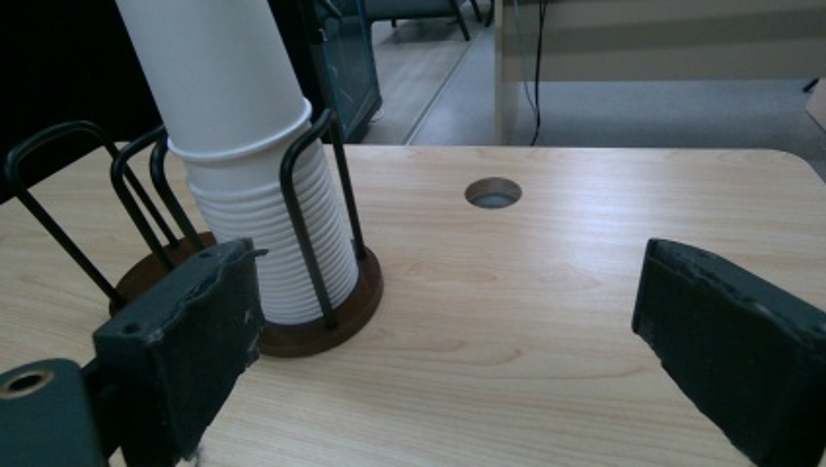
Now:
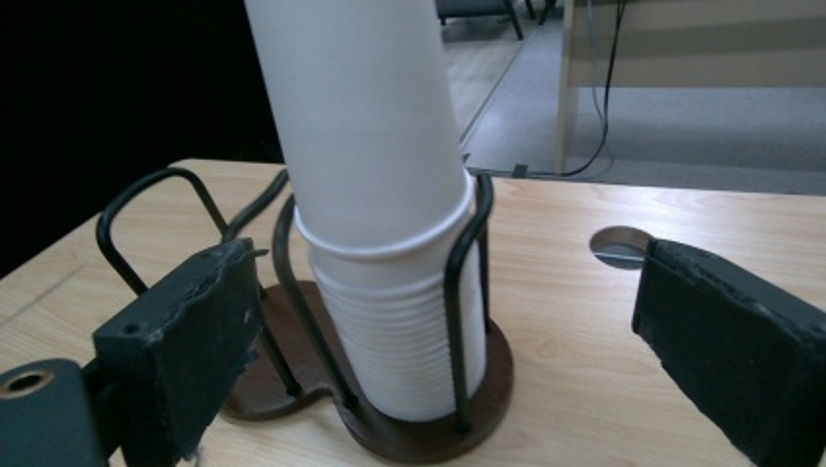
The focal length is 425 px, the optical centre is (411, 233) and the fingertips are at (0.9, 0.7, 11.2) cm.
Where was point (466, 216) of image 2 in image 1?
[301, 131]
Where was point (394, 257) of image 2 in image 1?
[242, 158]
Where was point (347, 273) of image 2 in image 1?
[210, 180]
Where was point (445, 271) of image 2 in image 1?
[280, 172]
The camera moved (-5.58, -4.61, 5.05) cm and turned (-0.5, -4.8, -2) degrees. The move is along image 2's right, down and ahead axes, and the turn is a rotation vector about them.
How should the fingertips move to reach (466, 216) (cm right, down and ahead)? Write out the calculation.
In image 1: (301, 131)
Lens distortion: small
Without the rotation = (301, 131) rotated by (0.5, 4.8, 2) degrees = (342, 126)
Shift in x = 342 - 466 = -124 px
Pixels from centre = 342 - 411 = -69 px
Depth = (focal length * move right - pixels from centre * move ahead) / shift = (425 * (-5.58) - (-69) * 5.05) / (-124) = (-2371.5 - (-348.45)) / (-124) = -2023.05 / (-124) = 16.3 cm
Right of the camera = (x - centre x) * depth / focal length = (466 - 411) * 16.3 / 425 = 2.1 cm
Down from the camera = (y - centre y) * depth / focal length = (216 - 233) * 16.3 / 425 = -0.7 cm
From the fingertips = (right, down, depth) - fingertips = (2.1, -0.7, 16.3) - (0.9, 0.7, 11.2) = (1.2, -1.4, 5.1) cm
Between the fingers? no
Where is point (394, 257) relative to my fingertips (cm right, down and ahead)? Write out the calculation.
In image 1: (242, 158)
Lens distortion: small
Without the rotation = (242, 158) rotated by (0.5, 4.8, 2) degrees = (284, 151)
Shift in x = 284 - 394 = -110 px
Pixels from centre = 284 - 411 = -127 px
Depth = (focal length * move right - pixels from centre * move ahead) / shift = (425 * (-5.58) - (-127) * 5.05) / (-110) = (-2371.5 - (-641.35)) / (-110) = -1730.15 / (-110) = 15.7 cm
Right of the camera = (x - centre x) * depth / focal length = (394 - 411) * 15.7 / 425 = -0.6 cm
Down from the camera = (y - centre y) * depth / focal length = (257 - 233) * 15.7 / 425 = 0.9 cm
From the fingertips = (right, down, depth) - fingertips = (-0.6, 0.9, 15.7) - (0.9, 0.7, 11.2) = (-1.5, 0.2, 4.5) cm
Between the fingers? no
